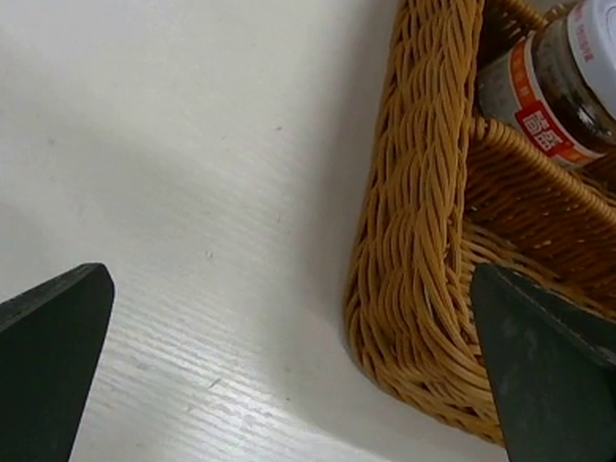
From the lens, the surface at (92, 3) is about 23.6 cm away.
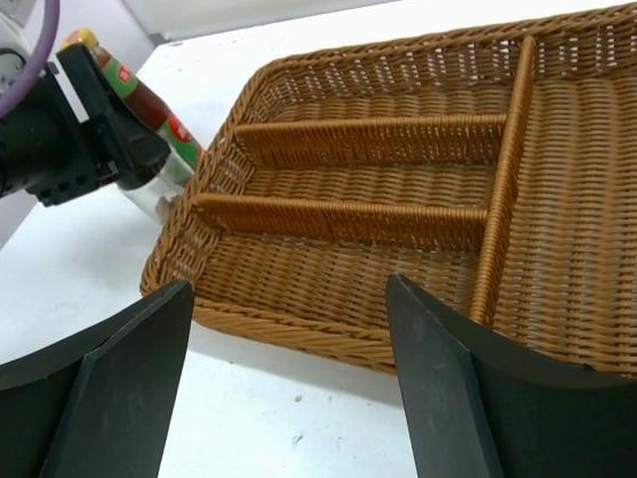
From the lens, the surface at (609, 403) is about 4.4 cm away.
